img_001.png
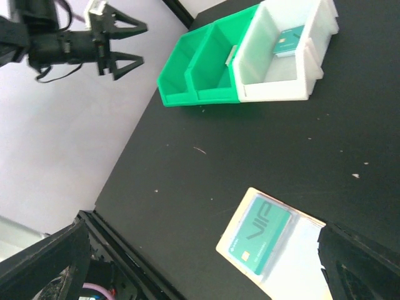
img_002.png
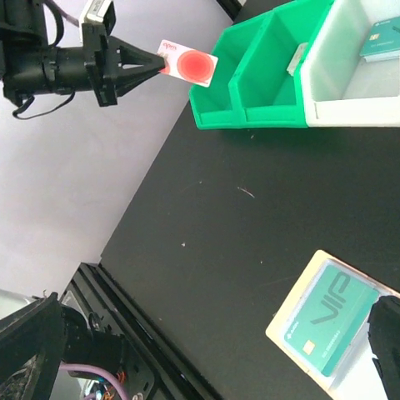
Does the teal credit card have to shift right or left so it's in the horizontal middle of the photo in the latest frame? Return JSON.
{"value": "left"}
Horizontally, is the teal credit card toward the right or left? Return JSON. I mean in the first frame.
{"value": "right"}
